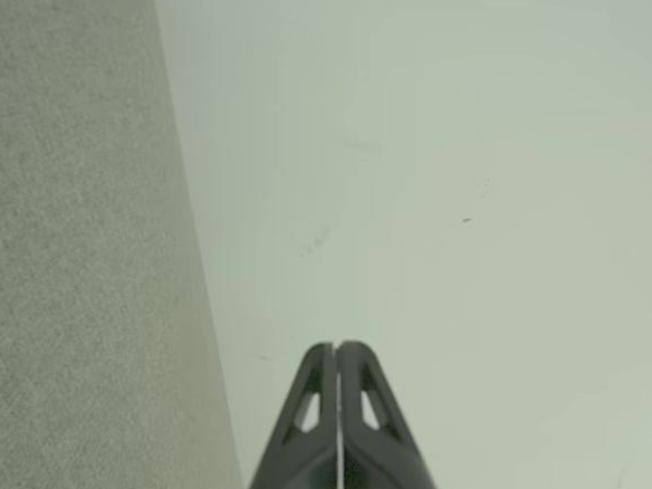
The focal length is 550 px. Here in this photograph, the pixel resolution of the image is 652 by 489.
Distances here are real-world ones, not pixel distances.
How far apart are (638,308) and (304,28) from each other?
44.3cm

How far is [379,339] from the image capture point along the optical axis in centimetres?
63.6

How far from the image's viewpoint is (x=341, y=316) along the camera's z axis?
0.635 m

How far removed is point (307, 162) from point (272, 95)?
0.237 ft

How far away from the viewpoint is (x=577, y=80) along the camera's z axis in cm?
50.0

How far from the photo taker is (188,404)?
1.101 ft

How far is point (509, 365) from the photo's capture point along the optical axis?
63.1 centimetres

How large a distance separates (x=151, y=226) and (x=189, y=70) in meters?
0.277

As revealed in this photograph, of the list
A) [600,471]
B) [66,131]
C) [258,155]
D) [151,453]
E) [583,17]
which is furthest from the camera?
[600,471]

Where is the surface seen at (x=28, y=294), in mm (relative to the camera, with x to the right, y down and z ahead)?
(-102, 17, 186)

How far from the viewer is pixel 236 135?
0.547 m

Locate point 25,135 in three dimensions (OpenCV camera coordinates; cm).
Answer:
(-10.4, -3.8, 18.8)

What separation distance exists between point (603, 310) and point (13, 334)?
0.572 meters

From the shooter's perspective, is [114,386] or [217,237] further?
[217,237]

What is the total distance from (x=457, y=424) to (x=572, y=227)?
0.929 ft

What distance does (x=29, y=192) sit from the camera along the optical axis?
0.189m

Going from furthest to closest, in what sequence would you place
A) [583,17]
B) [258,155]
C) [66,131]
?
[258,155], [583,17], [66,131]

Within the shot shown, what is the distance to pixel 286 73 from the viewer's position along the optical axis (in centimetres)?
51.8

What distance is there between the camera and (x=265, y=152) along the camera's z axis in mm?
553

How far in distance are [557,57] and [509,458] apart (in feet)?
1.559

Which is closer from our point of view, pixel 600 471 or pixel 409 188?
pixel 409 188

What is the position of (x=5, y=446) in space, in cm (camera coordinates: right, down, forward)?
(-10.3, 6.4, 17.0)

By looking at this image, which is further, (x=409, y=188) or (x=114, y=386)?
(x=409, y=188)
